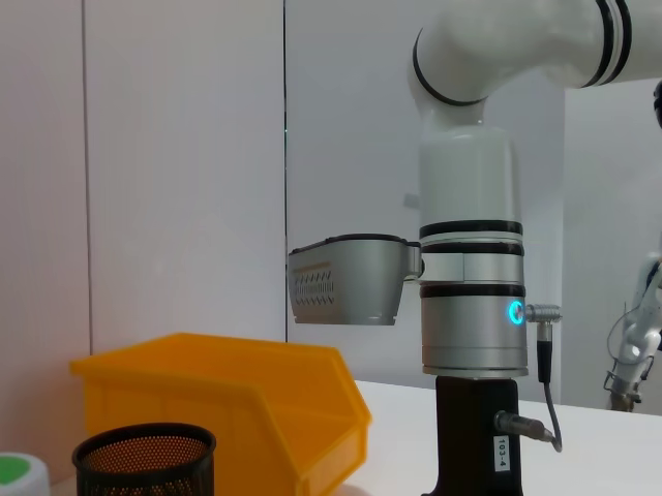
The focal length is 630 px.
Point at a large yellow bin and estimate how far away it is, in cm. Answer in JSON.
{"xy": [283, 408], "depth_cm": 58.6}
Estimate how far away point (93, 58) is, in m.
0.600
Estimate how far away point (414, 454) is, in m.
0.639
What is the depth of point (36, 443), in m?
0.550
